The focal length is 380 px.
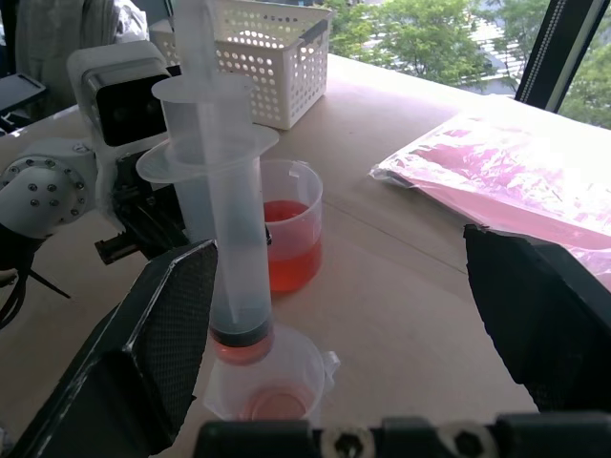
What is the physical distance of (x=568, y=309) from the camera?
0.207ft

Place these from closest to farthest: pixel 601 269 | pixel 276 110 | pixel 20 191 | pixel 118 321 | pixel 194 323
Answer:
pixel 118 321 < pixel 194 323 < pixel 20 191 < pixel 601 269 < pixel 276 110

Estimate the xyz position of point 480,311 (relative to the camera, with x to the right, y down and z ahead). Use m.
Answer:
(0.045, 0.019, 0.091)

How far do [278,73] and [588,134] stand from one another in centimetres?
46.6

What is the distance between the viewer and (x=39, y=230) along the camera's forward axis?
28.9cm

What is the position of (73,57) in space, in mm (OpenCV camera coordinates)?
(-118, -93, 193)

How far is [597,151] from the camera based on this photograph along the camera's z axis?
0.514 metres

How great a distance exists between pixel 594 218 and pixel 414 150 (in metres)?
0.230

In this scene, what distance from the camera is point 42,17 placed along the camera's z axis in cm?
105.2

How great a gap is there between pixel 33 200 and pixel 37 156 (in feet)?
0.109

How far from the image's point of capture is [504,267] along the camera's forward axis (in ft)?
0.262

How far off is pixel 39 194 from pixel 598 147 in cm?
67.1

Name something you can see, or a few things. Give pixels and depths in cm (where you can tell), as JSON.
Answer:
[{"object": "little red liquid", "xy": [243, 349]}, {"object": "smaller cup", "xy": [272, 385]}, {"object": "larger cup", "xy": [291, 237]}, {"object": "pink plastic bag", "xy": [506, 171], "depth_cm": 48.9}]

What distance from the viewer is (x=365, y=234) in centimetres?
44.3

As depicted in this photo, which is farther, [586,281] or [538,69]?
[538,69]

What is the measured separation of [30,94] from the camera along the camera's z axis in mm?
894

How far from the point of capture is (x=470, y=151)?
524 mm

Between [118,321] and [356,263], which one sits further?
[356,263]
